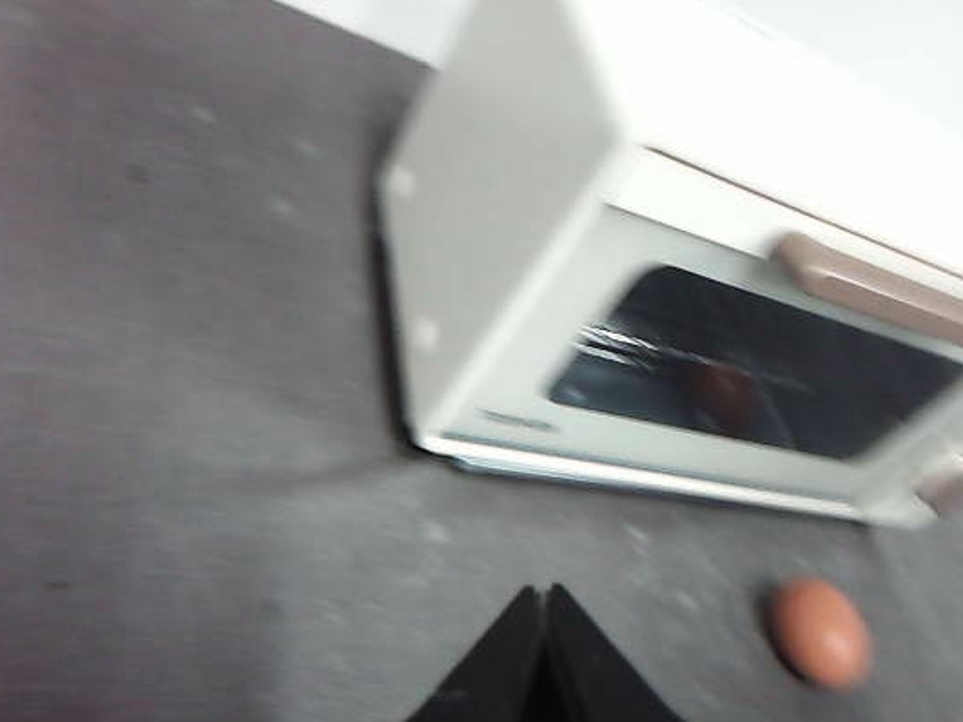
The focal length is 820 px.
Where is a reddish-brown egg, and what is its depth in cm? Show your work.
Pixel: (818, 626)
Opposite edges: (792, 665), (852, 605)
Size in the image = sqrt((852 - 792)^2 + (665 - 605)^2) = 85 px
Physical size: about 4.9 cm
Depth = focal length * physical size / size in the image = 820 * 4.9 / 85 = 47.3 cm
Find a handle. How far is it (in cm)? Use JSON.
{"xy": [827, 273], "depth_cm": 30.4}
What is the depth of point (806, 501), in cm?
50.2
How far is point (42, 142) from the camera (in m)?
0.42
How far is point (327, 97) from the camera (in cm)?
59.4
